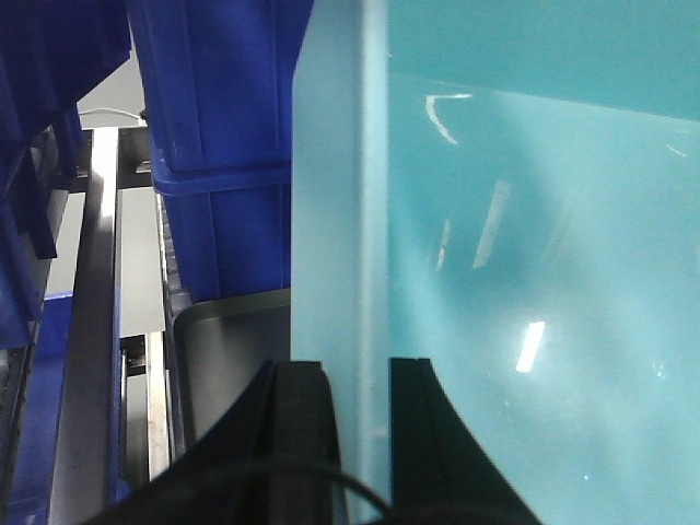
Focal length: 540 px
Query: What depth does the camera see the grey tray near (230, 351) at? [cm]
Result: Its depth is about 54.1 centimeters.
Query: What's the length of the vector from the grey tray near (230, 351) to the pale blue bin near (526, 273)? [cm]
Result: Estimated: 38.3 centimeters.
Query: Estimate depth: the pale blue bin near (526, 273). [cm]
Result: It's roughly 21.9 centimeters from the lens.
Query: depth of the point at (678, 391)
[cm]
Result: The depth is 21.1 centimeters.
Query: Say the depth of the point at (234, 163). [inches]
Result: Close to 18.8 inches.
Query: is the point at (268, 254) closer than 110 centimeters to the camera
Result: yep
